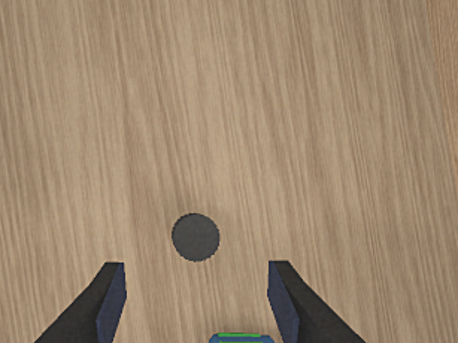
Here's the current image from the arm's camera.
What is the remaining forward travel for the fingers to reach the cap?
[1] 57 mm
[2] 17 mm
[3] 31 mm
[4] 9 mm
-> [1] 57 mm
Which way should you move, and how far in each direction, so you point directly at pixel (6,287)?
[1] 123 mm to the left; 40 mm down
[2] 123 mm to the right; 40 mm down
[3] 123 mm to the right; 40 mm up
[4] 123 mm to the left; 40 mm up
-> [1] 123 mm to the left; 40 mm down
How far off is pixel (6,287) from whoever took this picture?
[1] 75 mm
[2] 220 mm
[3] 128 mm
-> [2] 220 mm
